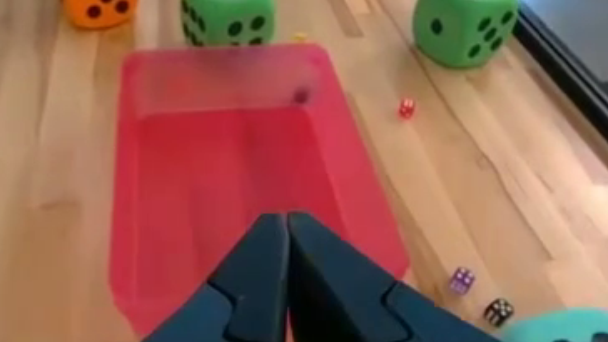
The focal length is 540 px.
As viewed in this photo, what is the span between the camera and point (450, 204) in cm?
47.5

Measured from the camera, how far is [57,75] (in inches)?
21.00

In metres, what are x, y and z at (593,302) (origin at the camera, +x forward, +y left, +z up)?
(0.423, -0.209, -0.096)

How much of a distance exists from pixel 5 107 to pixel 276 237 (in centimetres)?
49.3

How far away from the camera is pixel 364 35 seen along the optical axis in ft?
2.109

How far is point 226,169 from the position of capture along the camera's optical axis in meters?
0.471

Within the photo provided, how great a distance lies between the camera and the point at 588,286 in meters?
0.433

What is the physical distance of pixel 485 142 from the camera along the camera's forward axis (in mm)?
535

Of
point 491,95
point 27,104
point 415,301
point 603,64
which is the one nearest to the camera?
point 415,301

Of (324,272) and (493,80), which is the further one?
(493,80)

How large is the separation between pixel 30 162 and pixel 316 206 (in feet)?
0.816

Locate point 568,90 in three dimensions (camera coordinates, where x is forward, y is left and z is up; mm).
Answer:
(601, -276, 85)

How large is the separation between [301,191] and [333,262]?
381mm

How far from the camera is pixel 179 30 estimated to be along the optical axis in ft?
2.010

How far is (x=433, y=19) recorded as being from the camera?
1.970 ft

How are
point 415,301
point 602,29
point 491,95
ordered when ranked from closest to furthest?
1. point 415,301
2. point 491,95
3. point 602,29

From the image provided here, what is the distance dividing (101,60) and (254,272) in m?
0.539

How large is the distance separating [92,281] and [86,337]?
0.043 meters

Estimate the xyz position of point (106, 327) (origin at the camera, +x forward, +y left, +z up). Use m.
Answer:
(0.358, 0.134, -0.106)

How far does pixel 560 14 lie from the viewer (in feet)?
8.162

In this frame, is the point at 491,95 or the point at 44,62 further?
the point at 491,95

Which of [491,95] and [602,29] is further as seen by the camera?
[602,29]

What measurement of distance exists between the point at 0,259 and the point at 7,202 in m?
0.056
